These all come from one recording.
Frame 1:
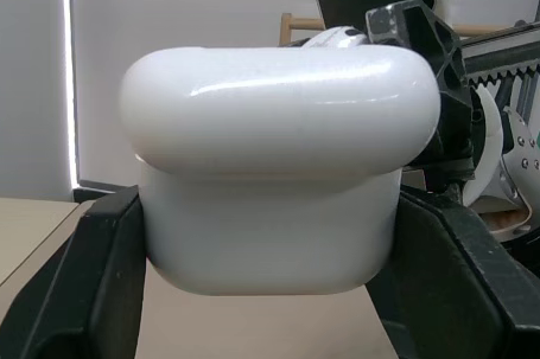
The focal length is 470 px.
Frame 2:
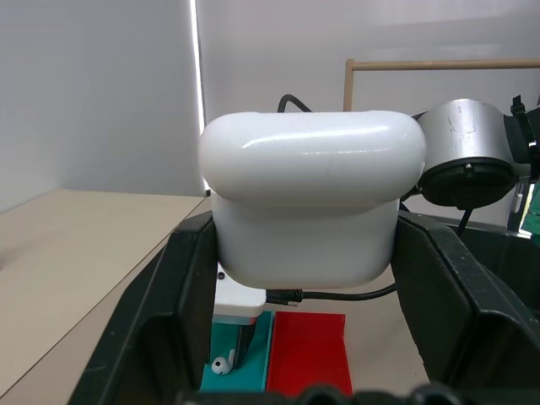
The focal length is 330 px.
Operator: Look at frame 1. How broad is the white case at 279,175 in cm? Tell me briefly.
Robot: About 4.6 cm, judging by the image.
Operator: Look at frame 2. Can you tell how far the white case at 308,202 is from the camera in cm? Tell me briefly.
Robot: Somewhere near 7.8 cm.
